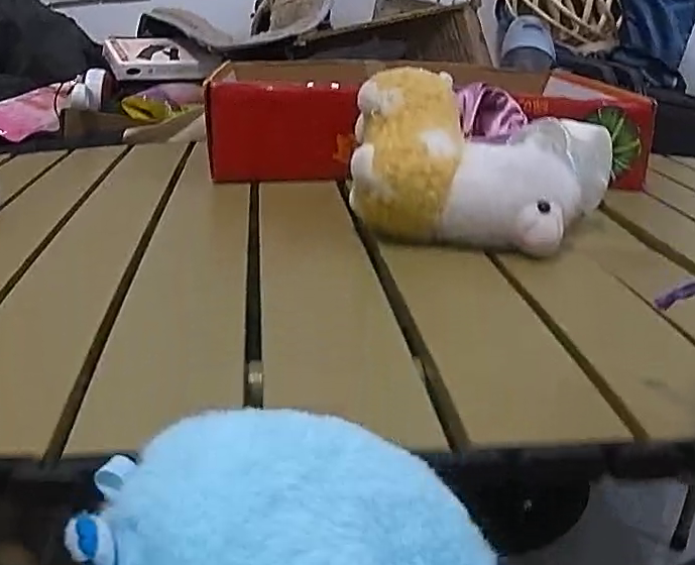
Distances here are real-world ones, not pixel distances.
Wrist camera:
[request] Distance of the point at column 254, row 431 relative to the point at column 534, row 113?
[reply] 44.6 centimeters
[request] The point at column 534, row 113 is how far from the camera?
[reply] 52.3 centimeters
[request] From the camera, how far is the point at column 536, row 78?
[reply] 74.5 centimeters
[request] Determine whether the point at column 654, row 49 is located at a distance greater than 170 centimeters from the camera. Reply YES or NO.
[reply] NO
[request] What's the camera depth reading for the point at column 254, row 431?
[reply] 13.1 centimeters
[request] What's the distance from my viewpoint to the point at column 413, row 16?
[reply] 80.1 centimeters
[request] how far away is the point at column 339, row 559 from the camera in this shot
[reply] 11.1 centimeters
